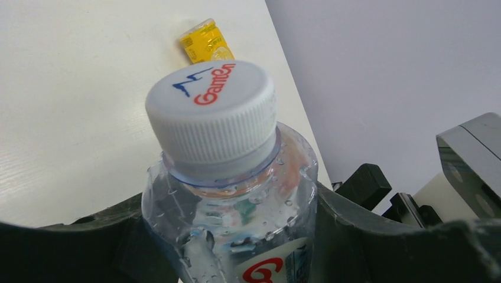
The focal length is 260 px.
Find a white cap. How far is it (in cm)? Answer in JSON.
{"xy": [211, 115], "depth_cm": 6.9}
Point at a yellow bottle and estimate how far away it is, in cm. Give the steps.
Location: (205, 42)
Edge pixels: (188, 57), (224, 37)
Size in the image = √((224 − 188)² + (57 − 37)²) = 41 px
Physical size ≈ 6.9 cm
Depth = focal length × physical size / size in the image = 260 × 6.9 / 41 = 43.8 cm
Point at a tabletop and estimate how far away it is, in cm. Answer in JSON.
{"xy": [71, 118], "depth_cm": 30.9}
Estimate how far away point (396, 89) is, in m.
0.628
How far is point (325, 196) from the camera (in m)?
0.098
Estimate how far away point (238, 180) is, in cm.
8.2
